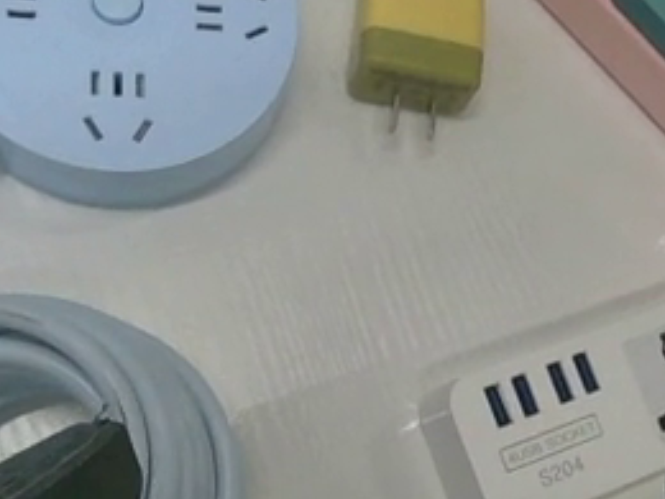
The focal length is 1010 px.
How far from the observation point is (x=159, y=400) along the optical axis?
9.88 inches

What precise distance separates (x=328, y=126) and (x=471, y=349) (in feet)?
0.288

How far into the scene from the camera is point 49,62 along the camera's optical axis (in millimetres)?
298

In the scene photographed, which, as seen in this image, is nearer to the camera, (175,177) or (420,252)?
(175,177)

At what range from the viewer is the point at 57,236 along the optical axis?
12.28 inches

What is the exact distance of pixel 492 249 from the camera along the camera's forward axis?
33.7 centimetres

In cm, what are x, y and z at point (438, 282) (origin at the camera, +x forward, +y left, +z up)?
(33.0, -3.5, -1.1)

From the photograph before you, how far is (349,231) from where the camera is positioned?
1.082ft

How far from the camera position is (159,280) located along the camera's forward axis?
31.4cm

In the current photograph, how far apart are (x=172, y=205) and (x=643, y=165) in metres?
0.167

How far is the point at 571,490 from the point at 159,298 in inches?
5.40

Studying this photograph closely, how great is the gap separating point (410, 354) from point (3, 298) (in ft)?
0.415

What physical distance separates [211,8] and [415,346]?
12.2cm

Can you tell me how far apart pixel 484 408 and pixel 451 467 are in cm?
2.3

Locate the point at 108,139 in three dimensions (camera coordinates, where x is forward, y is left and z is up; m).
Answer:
(0.295, 0.063, 0.031)

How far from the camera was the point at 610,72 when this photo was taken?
363 mm

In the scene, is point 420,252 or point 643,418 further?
point 420,252

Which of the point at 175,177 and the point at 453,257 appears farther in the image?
the point at 453,257

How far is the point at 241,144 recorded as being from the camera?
1.025 feet

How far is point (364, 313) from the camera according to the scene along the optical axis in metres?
0.323

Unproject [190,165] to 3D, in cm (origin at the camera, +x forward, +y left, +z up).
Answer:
(30.1, 4.1, 2.4)
